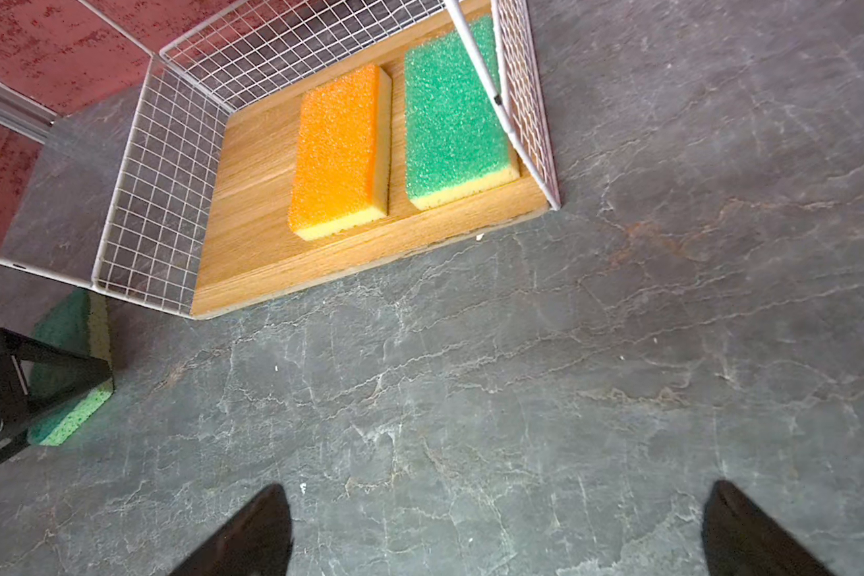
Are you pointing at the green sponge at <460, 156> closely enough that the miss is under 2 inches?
Yes

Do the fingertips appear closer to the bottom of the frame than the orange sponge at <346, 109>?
Yes.

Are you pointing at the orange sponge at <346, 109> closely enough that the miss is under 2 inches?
No

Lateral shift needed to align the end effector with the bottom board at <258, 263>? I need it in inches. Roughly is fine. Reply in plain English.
The left/right displacement of the bottom board relative to the tool tip is 7 inches left.

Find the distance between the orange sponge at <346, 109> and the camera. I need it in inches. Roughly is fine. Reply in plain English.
The camera is separated from the orange sponge at <346, 109> by 13 inches.

